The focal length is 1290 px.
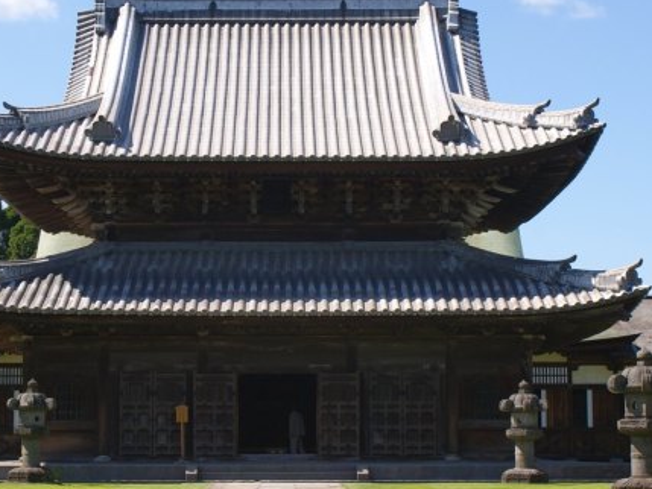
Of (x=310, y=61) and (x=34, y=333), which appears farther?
(x=310, y=61)

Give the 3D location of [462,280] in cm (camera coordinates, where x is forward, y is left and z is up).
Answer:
(3497, -369, -96)

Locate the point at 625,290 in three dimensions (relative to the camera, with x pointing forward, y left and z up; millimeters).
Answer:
(33258, -7651, -1183)

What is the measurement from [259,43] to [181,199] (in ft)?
29.0

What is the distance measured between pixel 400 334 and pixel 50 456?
394 inches

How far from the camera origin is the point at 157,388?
3497cm

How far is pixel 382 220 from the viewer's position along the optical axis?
36444mm

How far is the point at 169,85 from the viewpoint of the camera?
132ft

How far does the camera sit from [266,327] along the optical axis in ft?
114

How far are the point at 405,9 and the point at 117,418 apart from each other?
17953mm

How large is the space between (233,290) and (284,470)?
16.1 ft

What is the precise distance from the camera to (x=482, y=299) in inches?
1327

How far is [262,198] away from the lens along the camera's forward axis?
3623cm

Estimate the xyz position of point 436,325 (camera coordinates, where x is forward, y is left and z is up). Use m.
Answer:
(34.71, -2.97, -2.18)

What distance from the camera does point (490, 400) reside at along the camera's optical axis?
35245 millimetres

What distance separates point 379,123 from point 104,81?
9.02 metres

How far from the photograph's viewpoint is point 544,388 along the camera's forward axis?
5088cm

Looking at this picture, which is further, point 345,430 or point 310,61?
point 310,61

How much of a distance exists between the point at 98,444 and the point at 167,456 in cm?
192

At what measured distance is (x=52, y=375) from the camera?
34839mm
